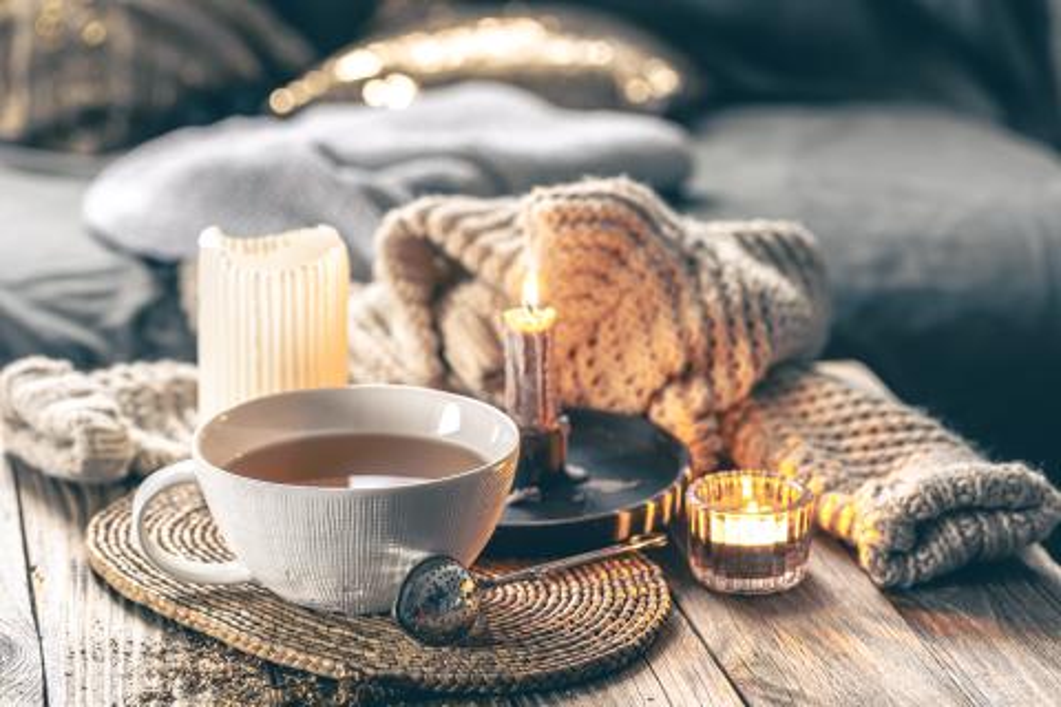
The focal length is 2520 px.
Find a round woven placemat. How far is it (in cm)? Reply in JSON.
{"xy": [374, 646], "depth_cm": 94.8}
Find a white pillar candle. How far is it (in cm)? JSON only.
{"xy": [270, 314], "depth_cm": 107.4}
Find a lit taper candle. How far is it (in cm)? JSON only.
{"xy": [533, 389], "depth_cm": 104.8}
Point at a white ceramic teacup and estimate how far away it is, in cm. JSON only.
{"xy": [341, 518], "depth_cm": 92.6}
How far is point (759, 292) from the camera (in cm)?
115.2
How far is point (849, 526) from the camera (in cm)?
105.1
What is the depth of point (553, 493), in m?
1.065
